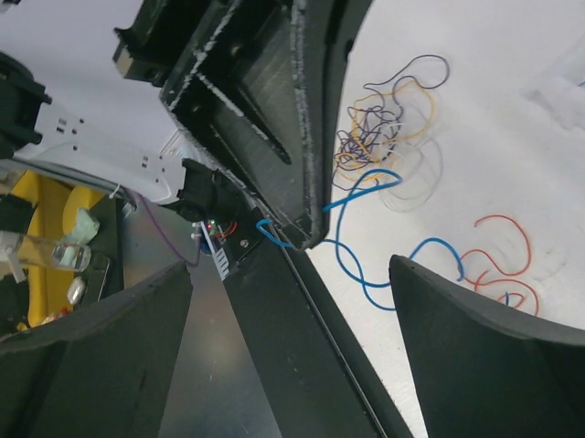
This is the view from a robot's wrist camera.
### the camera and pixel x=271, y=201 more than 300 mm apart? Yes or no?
no

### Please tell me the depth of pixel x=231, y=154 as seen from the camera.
Estimated at 152 mm.

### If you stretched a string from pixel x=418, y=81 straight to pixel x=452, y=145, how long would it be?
Just about 114 mm.

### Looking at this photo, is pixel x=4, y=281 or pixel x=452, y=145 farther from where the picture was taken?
Pixel x=4, y=281, it's more distant.

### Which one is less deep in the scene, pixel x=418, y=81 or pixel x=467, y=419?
Pixel x=467, y=419 is in front.

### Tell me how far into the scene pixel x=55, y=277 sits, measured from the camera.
Roughly 2189 mm from the viewpoint.

